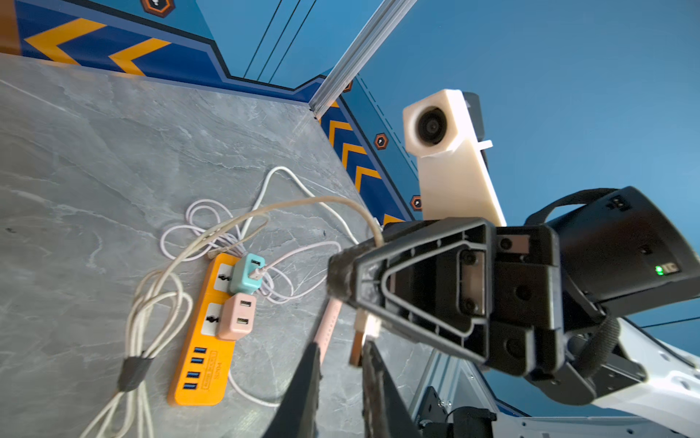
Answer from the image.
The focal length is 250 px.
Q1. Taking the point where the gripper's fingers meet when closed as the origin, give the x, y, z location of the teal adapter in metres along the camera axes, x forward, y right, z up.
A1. 0.196, -0.119, -0.028

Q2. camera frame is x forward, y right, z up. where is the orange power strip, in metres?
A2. 0.255, -0.150, -0.169

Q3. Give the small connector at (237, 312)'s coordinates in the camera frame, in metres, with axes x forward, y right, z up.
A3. 0.269, -0.115, -0.100

